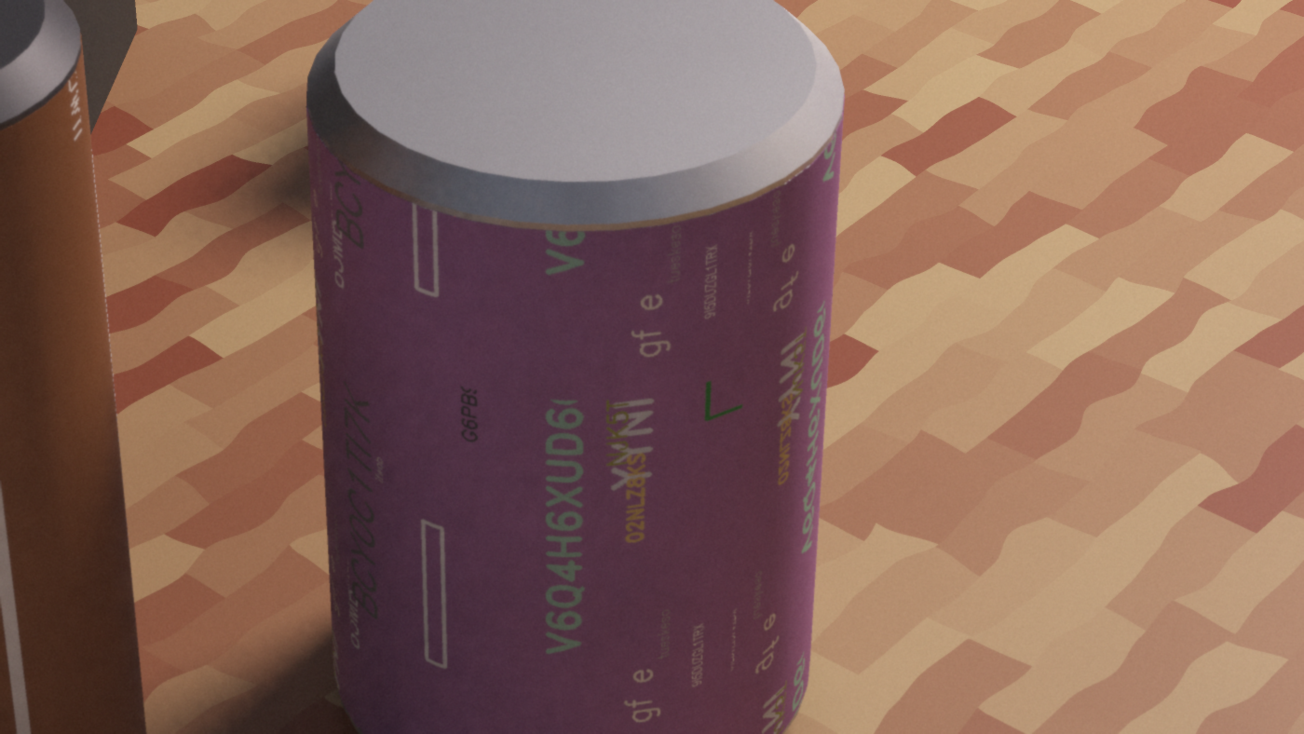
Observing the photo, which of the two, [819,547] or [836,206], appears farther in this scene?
[819,547]

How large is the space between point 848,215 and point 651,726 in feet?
0.590

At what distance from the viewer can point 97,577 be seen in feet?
1.389

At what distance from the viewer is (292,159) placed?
624 millimetres

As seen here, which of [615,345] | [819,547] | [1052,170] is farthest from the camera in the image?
[1052,170]

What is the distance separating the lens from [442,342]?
42.0 cm

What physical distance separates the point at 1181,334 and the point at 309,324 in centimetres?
15.9

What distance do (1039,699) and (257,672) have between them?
0.122m

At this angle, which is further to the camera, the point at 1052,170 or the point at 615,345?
the point at 1052,170

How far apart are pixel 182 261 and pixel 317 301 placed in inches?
5.99

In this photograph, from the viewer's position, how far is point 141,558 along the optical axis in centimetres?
51.8

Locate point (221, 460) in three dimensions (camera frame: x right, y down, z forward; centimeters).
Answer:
(-7.4, 1.6, 54.1)

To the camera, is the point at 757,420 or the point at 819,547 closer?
the point at 757,420

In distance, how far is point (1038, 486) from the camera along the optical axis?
21.22 inches

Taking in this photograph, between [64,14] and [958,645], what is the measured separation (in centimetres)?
18.6

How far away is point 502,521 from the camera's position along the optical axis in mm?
433

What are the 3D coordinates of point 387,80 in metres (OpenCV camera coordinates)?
(-0.036, -0.039, 0.427)

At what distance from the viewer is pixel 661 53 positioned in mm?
435

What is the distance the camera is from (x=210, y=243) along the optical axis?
1.963 feet

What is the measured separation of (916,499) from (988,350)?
4.8cm

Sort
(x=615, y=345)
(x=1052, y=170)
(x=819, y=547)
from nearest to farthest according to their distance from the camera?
1. (x=615, y=345)
2. (x=819, y=547)
3. (x=1052, y=170)

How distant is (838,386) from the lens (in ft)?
1.847

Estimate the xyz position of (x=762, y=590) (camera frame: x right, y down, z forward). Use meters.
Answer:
(0.016, 0.032, 0.454)
